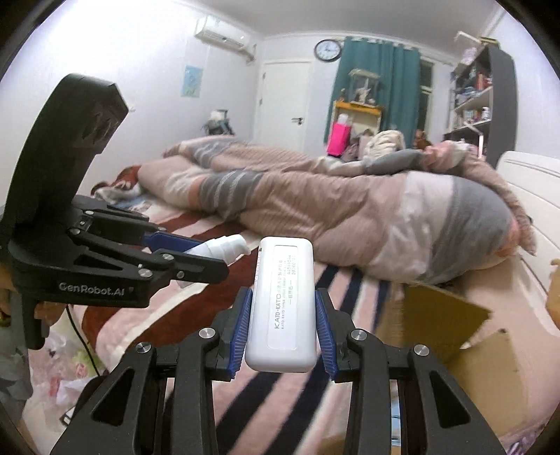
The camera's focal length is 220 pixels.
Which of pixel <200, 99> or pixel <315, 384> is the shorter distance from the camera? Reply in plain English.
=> In the depth comparison of pixel <200, 99> and pixel <315, 384>, the closer one is pixel <315, 384>.
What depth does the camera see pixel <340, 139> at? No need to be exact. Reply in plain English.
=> The estimated depth of pixel <340, 139> from the camera is 8 ft.
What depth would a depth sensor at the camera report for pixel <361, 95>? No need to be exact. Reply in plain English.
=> Measured from the camera, pixel <361, 95> is 7 ft away.
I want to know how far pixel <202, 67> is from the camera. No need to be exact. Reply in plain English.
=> In this image, the depth of pixel <202, 67> is roughly 6 ft.
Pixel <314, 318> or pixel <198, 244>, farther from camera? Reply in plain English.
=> Between pixel <314, 318> and pixel <198, 244>, the object deeper in the scene is pixel <198, 244>.
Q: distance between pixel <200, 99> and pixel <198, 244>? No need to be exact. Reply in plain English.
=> The distance separating pixel <200, 99> and pixel <198, 244> is roughly 9 ft.
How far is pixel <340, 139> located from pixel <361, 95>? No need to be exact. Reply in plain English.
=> The real-world distance between pixel <340, 139> and pixel <361, 95> is approximately 2 ft.
